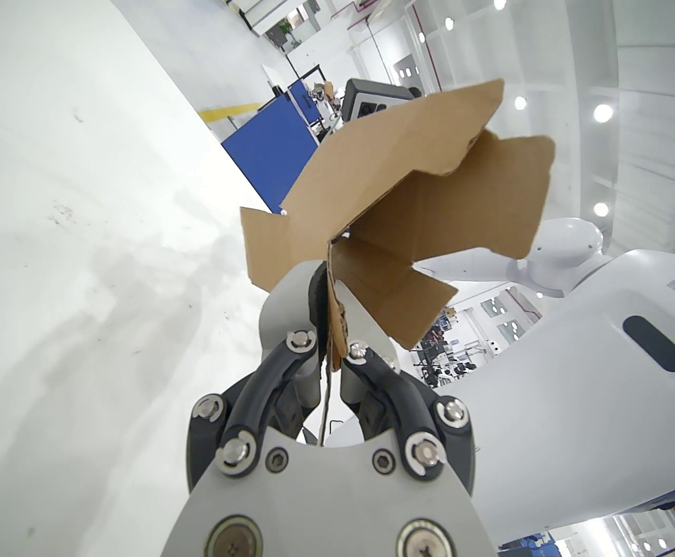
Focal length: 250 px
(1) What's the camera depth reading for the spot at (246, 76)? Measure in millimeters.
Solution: Approx. 3575 mm
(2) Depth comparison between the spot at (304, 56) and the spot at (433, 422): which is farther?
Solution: The spot at (304, 56)
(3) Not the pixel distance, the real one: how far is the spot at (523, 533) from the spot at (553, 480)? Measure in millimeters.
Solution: Approx. 96 mm
